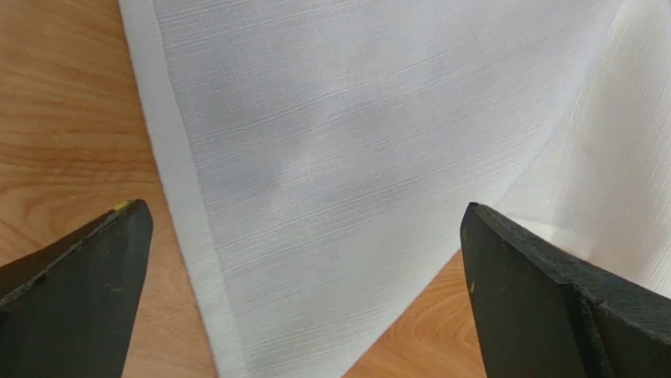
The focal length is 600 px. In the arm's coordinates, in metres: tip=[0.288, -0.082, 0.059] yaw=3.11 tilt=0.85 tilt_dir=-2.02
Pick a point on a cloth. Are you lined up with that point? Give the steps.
Cloth: pixel (523, 9)
Spot straight below the gripper: (241, 183)
Offset right in the image ~ 0.113 m
Offset up in the image ~ 0.062 m
Image right, in the arm's axes = (cos(yaw), sin(yaw)) = (cos(3.11), sin(3.11)) = (-1.000, 0.032)
Image up, in the arm's axes = (-sin(yaw), cos(yaw)) = (-0.032, -1.000)
Move = offset right * image right + offset up * image up = 0.113 * (-1.000, 0.032) + 0.062 * (-0.032, -1.000) = (-0.115, -0.058) m
Target = tip + move = (0.288, -0.082) + (-0.115, -0.058) = (0.173, -0.140) m
Distance to move = sqrt((-0.115)**2 + (-0.058)**2) = 0.129 m
Lined up (within 0.02 m)? 0.129 >= 0.02, so no
